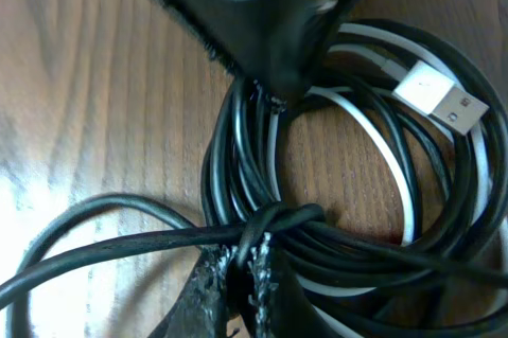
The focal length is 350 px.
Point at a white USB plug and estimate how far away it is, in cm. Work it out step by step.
Position in the image: (425, 90)
Opposite edges: (405, 76), (475, 122)
Size in the image = sqrt((475 - 405)^2 + (122 - 76)^2) = 84 px
Physical size ≈ 2.5 cm
Depth = focal length * physical size / size in the image = 350 * 2.5 / 84 = 10.4 cm
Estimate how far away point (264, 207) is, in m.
0.112
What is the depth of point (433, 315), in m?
0.115
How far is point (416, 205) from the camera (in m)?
0.122
